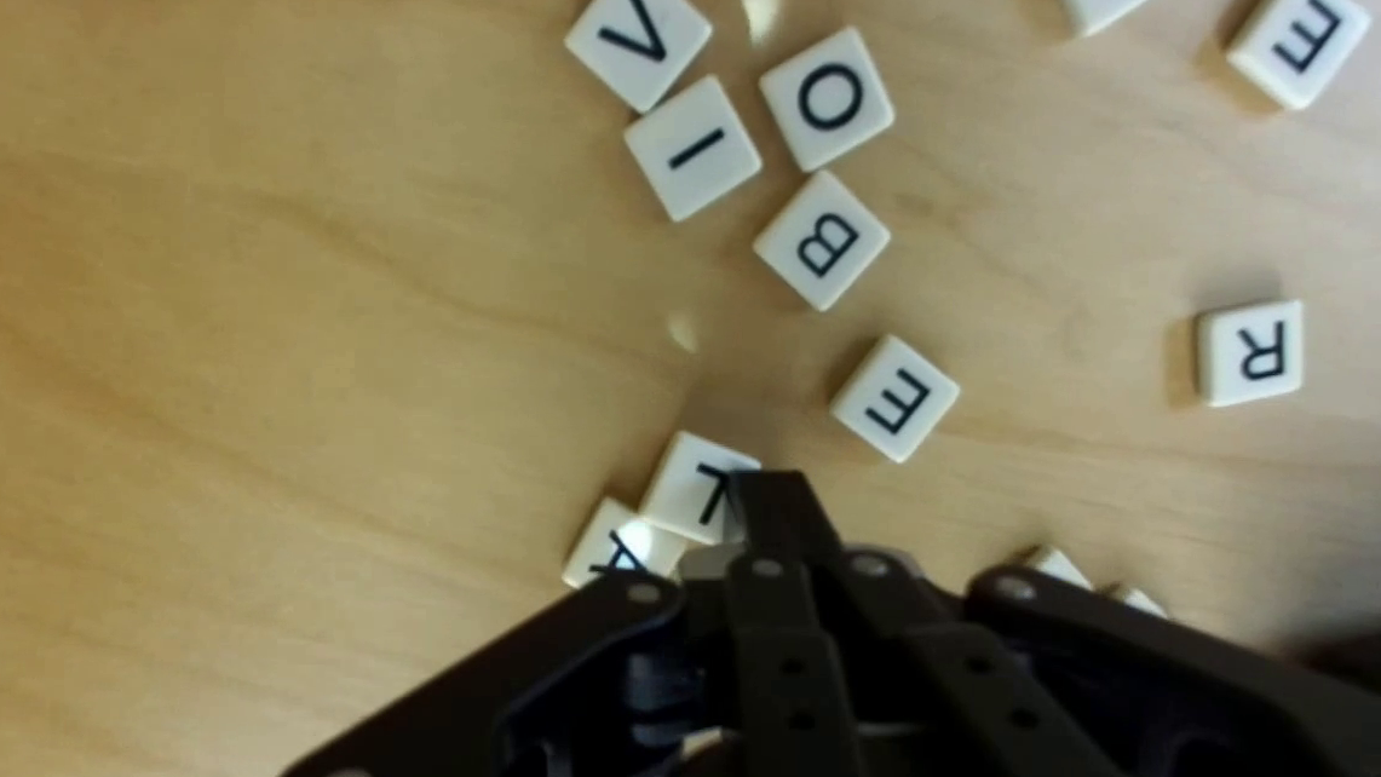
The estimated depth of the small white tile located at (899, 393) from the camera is 17 cm.
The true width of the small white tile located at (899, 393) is 2 cm.
